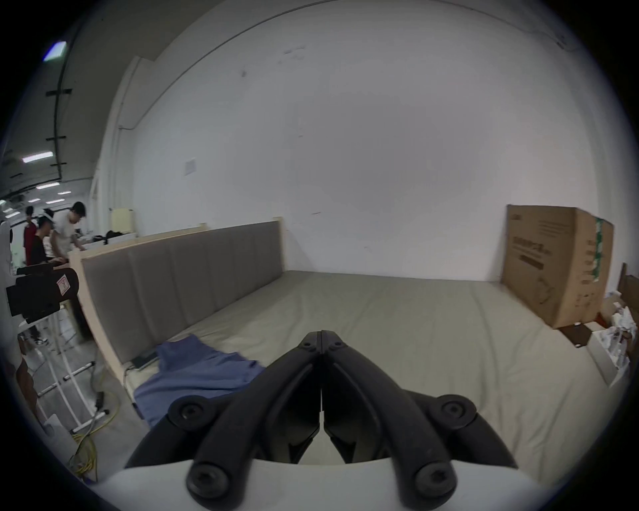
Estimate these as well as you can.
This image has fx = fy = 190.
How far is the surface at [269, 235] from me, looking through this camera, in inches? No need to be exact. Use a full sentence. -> From the viewpoint of this photo, the surface at [269, 235] is 44 inches away.
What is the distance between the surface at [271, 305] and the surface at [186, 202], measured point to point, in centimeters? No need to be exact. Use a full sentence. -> The direct distance between the surface at [271, 305] and the surface at [186, 202] works out to 169 centimeters.
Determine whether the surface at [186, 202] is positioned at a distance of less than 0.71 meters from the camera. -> no
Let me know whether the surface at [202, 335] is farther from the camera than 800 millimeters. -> no
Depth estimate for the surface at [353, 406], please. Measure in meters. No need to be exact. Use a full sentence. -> The surface at [353, 406] sits 0.06 meters from the camera.
